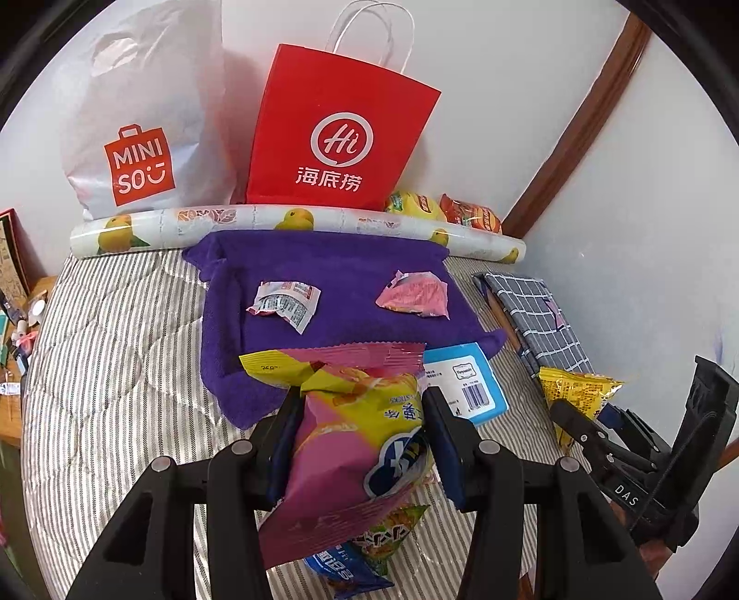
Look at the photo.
the snack packet at (411,292) depth: 14.2 in
the snack packet at (411,292) span: 3.4 in
distant one of the white plastic bag, the purple towel: the purple towel
